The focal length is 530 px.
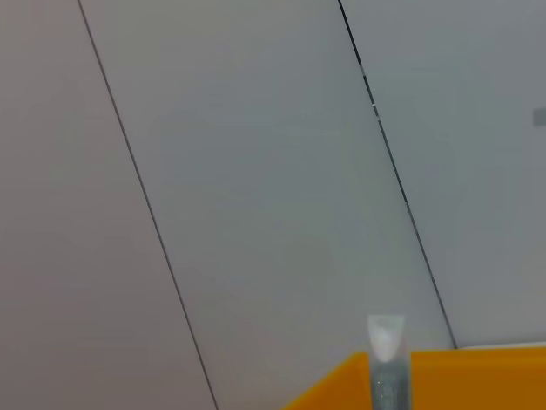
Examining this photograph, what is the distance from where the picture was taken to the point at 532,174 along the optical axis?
0.633m

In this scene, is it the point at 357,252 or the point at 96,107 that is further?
the point at 357,252

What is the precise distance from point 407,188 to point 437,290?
0.479ft

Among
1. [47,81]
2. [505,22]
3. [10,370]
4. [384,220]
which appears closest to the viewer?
[10,370]

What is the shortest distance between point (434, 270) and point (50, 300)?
52.2cm

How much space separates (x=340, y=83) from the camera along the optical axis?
27.32 inches

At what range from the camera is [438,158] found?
2.282 feet

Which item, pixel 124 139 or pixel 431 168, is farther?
pixel 431 168

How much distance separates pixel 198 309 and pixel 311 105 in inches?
11.77

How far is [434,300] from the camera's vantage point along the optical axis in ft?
2.398

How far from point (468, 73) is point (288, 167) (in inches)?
10.13

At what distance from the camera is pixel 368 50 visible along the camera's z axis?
72.4 cm

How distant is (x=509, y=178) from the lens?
2.130 ft

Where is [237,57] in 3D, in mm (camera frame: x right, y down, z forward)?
(-38, -158, 569)

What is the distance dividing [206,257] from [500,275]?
40.6 cm

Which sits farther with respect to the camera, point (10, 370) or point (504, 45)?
point (504, 45)

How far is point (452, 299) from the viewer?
2.393 feet

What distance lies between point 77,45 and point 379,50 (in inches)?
16.34

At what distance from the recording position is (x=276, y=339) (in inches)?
20.13

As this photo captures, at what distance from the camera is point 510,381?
1.188 feet

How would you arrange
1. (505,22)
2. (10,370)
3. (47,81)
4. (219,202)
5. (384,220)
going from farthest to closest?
1. (384,220)
2. (505,22)
3. (219,202)
4. (47,81)
5. (10,370)

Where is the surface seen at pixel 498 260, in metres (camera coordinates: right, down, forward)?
(0.285, 0.070, 0.680)

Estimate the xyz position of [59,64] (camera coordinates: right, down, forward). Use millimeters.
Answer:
(-170, -112, 426)
